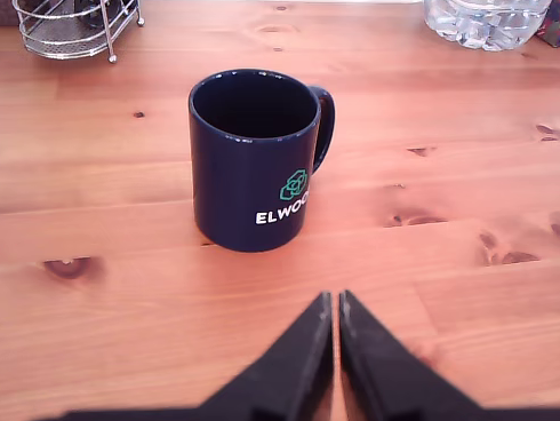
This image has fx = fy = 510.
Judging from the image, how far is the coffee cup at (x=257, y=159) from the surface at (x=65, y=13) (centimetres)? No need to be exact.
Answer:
approx. 30 cm
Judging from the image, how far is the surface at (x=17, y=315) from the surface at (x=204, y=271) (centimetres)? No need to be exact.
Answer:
approx. 11 cm
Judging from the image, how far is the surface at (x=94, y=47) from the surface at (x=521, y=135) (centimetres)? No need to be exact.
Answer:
approx. 42 cm
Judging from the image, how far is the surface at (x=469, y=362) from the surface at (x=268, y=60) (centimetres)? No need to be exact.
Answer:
approx. 38 cm
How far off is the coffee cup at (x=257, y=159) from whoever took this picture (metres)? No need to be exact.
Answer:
approx. 0.30 m
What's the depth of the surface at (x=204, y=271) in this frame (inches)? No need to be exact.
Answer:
approx. 13 in
